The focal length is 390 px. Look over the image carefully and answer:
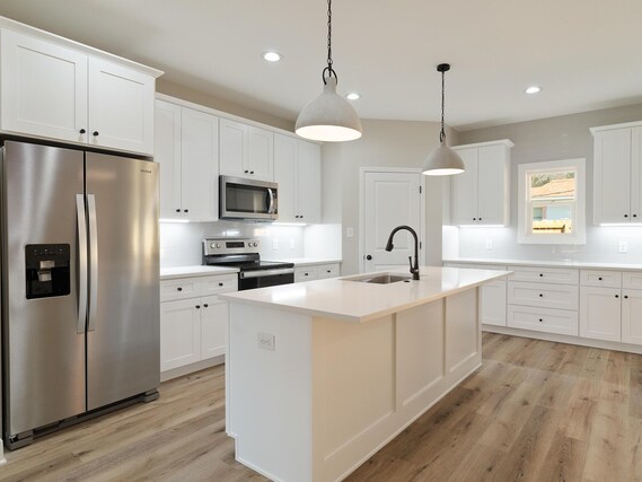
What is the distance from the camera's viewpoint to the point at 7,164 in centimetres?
225

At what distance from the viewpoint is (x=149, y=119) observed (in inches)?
119

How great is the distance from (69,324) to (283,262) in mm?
2332

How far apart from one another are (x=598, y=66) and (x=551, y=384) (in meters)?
2.79

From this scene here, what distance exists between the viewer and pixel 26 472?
2.09 meters

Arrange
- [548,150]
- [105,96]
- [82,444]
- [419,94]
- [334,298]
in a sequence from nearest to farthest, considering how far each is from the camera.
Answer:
[334,298] < [82,444] < [105,96] < [419,94] < [548,150]

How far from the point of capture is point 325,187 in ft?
17.0

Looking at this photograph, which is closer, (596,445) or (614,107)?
(596,445)

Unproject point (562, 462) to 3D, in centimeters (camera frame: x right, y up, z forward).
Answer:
(131, -120, 209)

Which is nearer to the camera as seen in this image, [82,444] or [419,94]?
[82,444]

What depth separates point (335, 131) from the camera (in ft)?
7.46

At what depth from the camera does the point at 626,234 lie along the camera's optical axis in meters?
4.38

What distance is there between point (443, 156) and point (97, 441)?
3.08 meters

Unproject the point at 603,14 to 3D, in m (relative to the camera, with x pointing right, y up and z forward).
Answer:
(1.90, 1.52, 2.57)

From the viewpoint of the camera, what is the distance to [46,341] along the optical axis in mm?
2405

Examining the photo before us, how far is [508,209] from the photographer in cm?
509

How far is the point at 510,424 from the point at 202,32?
346 centimetres

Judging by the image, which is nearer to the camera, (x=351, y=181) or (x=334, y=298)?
(x=334, y=298)

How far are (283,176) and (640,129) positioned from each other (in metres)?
3.87

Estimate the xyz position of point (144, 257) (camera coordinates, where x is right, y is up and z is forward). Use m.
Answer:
(-1.27, -0.12, 2.88)

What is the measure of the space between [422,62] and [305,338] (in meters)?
2.71

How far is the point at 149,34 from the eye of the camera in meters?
2.95

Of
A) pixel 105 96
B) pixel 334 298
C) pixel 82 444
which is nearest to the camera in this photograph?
pixel 334 298
